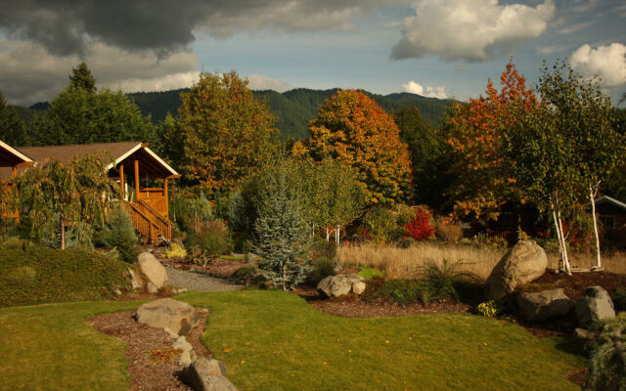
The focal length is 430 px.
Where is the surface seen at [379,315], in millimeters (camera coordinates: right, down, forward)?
(1655, 3003, 10703)

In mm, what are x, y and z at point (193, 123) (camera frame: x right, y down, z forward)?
(-9348, -5609, 33312)

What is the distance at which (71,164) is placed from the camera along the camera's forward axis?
12070mm

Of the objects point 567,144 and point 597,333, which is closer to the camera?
point 597,333

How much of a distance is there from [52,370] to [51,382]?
0.36 metres

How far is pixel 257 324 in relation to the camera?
9.12m

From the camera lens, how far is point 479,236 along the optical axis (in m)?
22.2

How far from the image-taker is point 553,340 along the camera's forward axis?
851cm

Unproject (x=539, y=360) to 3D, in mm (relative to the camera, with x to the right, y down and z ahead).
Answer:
(4014, 2922, 7570)

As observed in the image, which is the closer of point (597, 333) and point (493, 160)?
point (597, 333)

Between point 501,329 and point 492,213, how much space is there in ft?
46.4

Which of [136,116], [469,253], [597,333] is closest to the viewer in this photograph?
[597,333]

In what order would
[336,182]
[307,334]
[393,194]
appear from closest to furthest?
1. [307,334]
2. [336,182]
3. [393,194]

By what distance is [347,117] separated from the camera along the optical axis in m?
31.5

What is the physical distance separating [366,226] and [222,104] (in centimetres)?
1605

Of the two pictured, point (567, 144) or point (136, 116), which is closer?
point (567, 144)

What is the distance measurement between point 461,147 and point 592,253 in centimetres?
767

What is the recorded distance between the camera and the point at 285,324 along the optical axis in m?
9.16

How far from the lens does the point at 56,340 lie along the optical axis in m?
7.11

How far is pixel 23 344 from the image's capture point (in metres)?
6.84

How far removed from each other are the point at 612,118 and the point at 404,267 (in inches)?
291

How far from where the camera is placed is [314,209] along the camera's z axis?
17.8 meters

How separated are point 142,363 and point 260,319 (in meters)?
3.28
